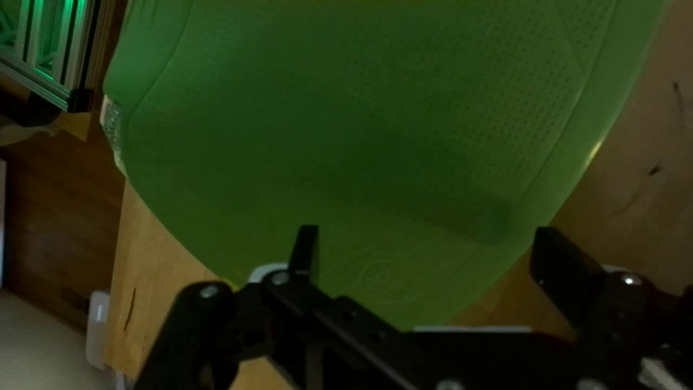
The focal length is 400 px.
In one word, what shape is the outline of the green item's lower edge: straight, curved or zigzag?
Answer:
Curved
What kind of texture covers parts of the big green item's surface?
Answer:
small raised dots
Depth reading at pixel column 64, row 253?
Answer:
Roughly 195.1 cm.
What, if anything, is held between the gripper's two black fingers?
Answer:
The gripper does not appear to be holding anything.
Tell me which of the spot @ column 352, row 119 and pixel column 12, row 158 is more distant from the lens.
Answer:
Probably pixel column 12, row 158.
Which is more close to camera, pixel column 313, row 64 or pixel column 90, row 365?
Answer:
Pixel column 313, row 64 is closest.
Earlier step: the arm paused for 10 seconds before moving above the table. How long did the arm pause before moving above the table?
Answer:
10 seconds
